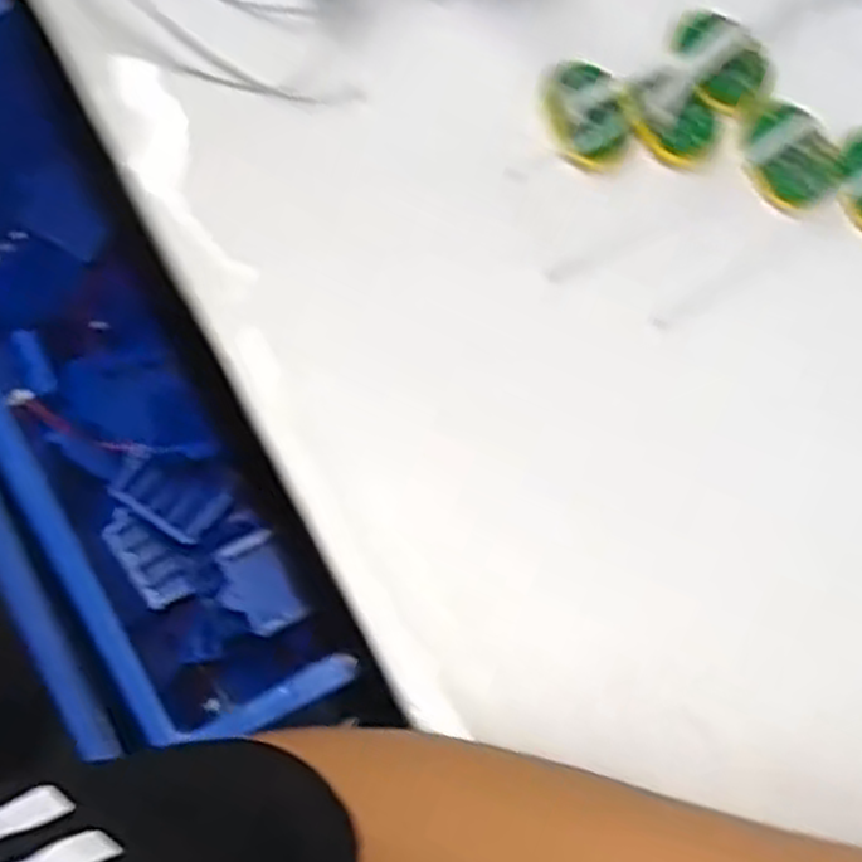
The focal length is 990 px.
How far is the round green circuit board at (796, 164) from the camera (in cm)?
46.4
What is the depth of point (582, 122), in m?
0.462
